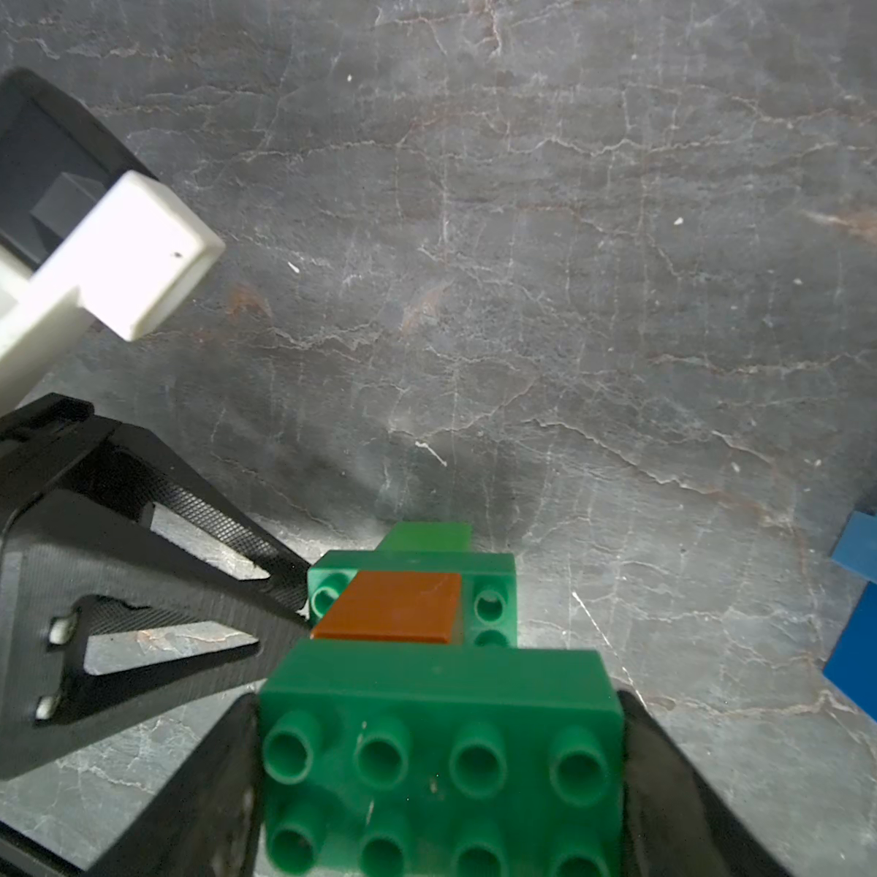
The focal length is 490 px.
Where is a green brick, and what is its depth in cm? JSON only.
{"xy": [443, 759], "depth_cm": 8.3}
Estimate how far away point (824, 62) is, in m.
0.171
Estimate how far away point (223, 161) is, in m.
0.204
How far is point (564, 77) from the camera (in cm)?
18.3
